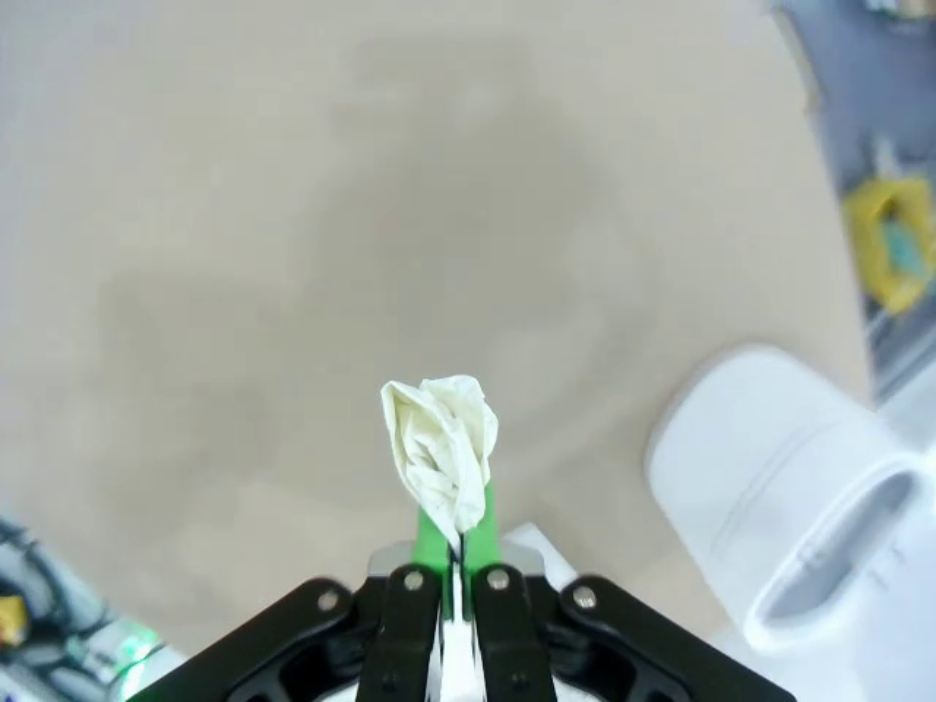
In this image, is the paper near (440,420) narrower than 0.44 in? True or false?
false
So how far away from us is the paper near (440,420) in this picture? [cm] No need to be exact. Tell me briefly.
From where the picture was taken, the paper near (440,420) is about 12 cm away.
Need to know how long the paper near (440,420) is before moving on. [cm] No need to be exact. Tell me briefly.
The real-world length of the paper near (440,420) comes to approximately 4 cm.
